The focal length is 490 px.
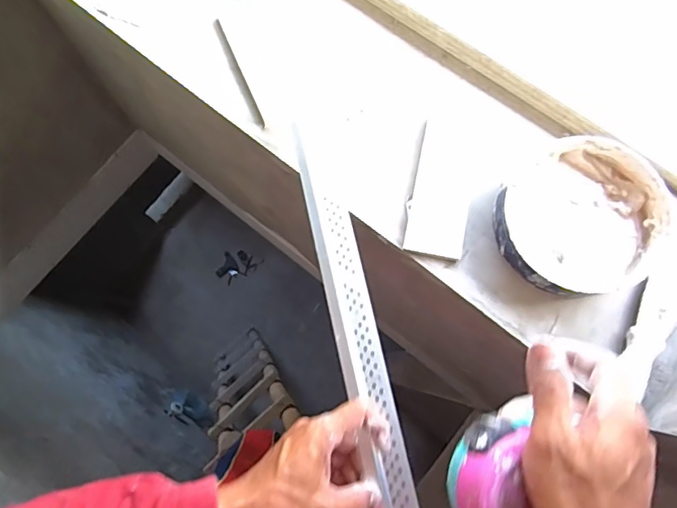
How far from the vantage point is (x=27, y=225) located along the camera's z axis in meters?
1.010

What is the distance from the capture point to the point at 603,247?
50.5 centimetres

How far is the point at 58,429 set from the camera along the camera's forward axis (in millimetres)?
1675

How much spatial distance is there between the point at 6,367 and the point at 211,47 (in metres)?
1.669

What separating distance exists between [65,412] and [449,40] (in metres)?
1.855

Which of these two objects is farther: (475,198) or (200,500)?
(475,198)

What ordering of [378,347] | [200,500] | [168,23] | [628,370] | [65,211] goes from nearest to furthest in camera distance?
[200,500] → [378,347] → [628,370] → [168,23] → [65,211]

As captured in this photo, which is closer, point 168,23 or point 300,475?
point 300,475

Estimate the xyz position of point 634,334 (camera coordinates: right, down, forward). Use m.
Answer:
(0.274, 0.076, 0.490)

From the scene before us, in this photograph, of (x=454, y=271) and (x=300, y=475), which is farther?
(x=454, y=271)

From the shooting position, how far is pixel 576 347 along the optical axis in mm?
361

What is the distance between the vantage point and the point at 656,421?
461mm

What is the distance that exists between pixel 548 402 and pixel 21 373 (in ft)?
6.442

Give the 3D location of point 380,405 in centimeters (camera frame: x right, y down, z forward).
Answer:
(3.4, 13.1, 42.6)

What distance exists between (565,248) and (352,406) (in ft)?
0.839

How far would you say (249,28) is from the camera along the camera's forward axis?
0.553 metres

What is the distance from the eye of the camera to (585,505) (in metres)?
0.269

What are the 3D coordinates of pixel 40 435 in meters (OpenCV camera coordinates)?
(-1.026, 0.625, 1.564)

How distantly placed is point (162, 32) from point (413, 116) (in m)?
0.308

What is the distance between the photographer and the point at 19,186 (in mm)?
914

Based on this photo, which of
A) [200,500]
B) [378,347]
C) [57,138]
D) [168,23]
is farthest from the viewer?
[57,138]

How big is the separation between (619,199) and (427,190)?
18.8cm

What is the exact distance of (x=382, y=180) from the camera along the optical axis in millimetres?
517
